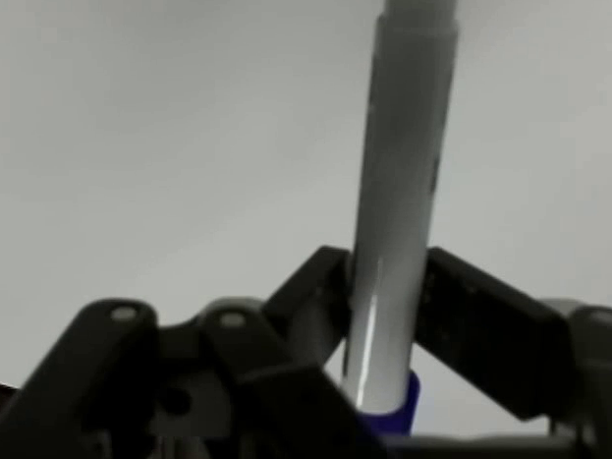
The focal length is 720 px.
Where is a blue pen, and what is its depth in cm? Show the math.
Location: (400, 193)
Endpoints: (358, 194), (433, 202)
Apparent size = sqrt((433 - 358)^2 + (202 - 194)^2) = 75 px
Real size ≈ 1.5 cm
Depth = focal length * real size / apparent size = 720 * 1.5 / 75 = 14.4 cm
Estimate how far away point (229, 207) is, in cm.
40.4
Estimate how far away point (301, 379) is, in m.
0.101
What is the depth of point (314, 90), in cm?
33.4
